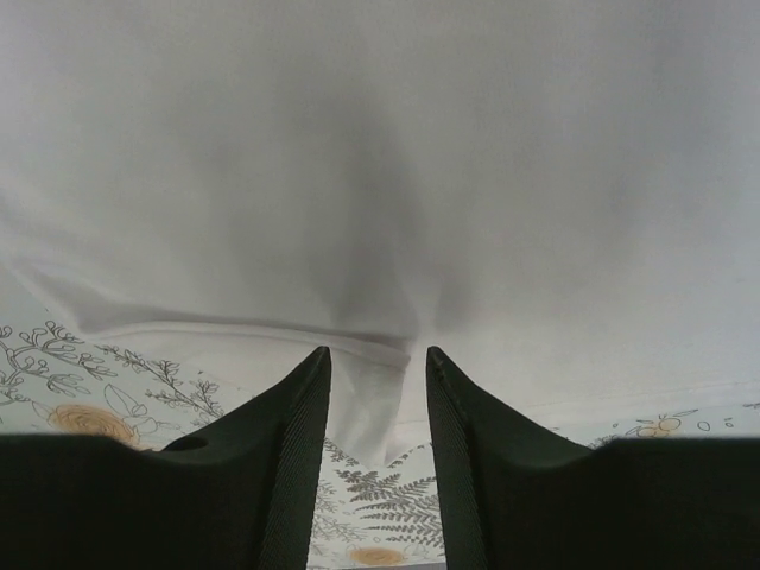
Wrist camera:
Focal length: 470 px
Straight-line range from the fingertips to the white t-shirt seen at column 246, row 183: 0.064 m.
